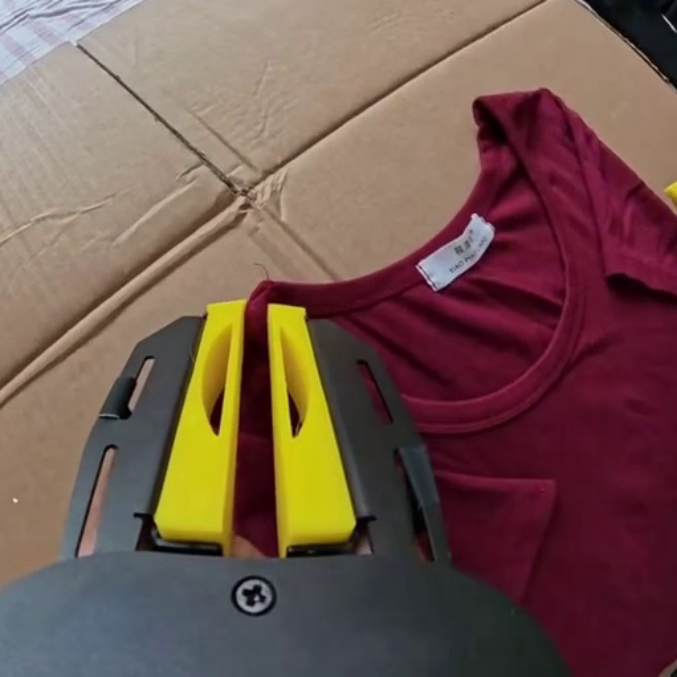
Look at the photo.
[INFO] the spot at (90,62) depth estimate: 33.3 cm
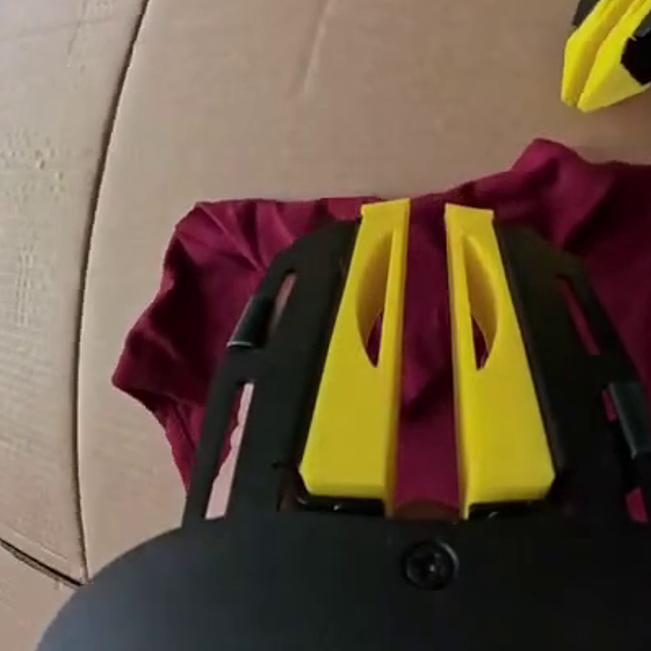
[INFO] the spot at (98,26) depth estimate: 48.8 cm
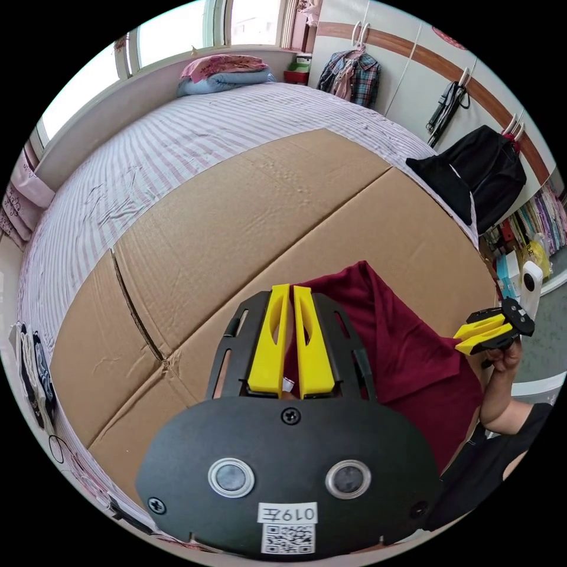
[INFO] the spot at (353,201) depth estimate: 42.9 cm
